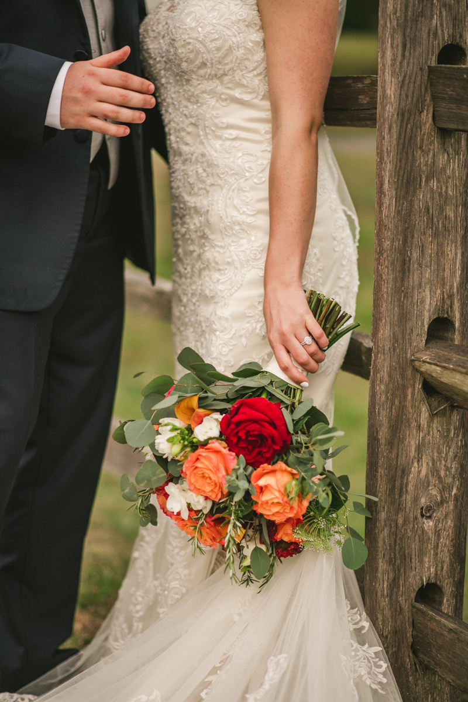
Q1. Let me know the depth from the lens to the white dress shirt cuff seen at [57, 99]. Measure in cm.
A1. 145.7cm

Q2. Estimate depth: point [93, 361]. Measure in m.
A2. 1.879m

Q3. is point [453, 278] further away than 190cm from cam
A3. no

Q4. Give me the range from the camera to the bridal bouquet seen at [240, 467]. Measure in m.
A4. 1.293m

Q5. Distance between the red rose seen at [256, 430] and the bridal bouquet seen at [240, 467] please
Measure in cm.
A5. 5.9cm

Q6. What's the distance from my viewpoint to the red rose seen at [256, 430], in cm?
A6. 128.1cm

